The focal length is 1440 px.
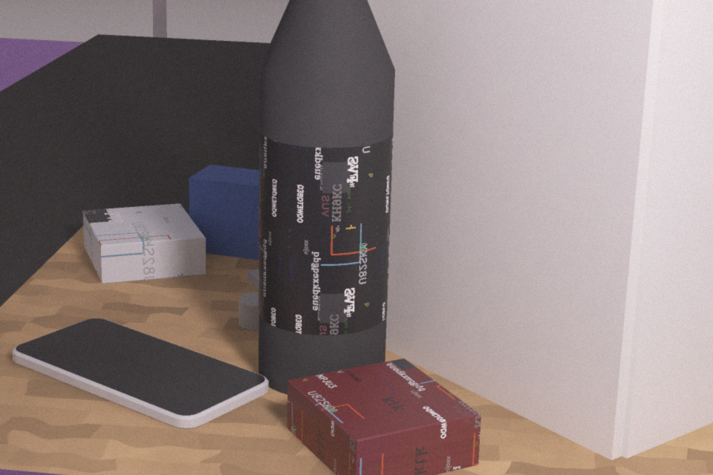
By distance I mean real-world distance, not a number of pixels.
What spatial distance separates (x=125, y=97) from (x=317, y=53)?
802 mm

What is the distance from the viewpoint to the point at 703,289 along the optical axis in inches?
30.39

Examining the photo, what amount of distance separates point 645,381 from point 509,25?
0.20 metres

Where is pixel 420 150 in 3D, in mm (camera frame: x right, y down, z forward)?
(38, -51, 840)

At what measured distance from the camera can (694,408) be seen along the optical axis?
2.612ft

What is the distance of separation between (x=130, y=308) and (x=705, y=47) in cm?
42.8

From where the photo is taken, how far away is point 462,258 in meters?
0.83

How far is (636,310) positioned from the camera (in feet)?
2.44

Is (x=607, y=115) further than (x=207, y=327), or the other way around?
(x=207, y=327)

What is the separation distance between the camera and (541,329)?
0.79 m

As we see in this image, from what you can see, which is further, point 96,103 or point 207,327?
point 96,103

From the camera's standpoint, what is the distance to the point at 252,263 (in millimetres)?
1047

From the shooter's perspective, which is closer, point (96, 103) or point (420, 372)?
point (420, 372)

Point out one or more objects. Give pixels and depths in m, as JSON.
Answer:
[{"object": "phone", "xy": [142, 372], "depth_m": 0.837}, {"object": "block", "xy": [226, 210], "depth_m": 1.049}]

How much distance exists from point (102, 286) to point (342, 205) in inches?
10.55

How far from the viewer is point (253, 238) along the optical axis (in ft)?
3.44

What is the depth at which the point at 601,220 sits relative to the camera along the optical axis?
29.09 inches

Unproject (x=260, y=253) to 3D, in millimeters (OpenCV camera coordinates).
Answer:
(-56, 9, 830)
